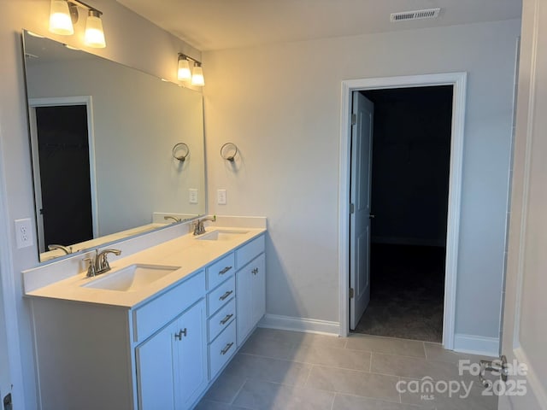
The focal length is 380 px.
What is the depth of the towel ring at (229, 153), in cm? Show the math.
Opposite edges: (229, 142), (229, 162)
Actual size ≈ 17.5 cm
Size in pixels = 162 − 142 = 20 px
Distance = focal length × actual size / size in pixels = 380 × 17.5 / 20 = 332.5 cm
